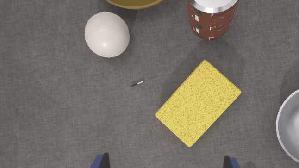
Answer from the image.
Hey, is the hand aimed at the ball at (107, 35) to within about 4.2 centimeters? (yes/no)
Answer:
No.
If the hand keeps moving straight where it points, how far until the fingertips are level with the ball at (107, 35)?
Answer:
25.2 centimeters.
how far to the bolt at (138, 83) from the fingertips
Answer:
28.4 centimeters.
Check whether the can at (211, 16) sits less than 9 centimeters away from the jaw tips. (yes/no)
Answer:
No.
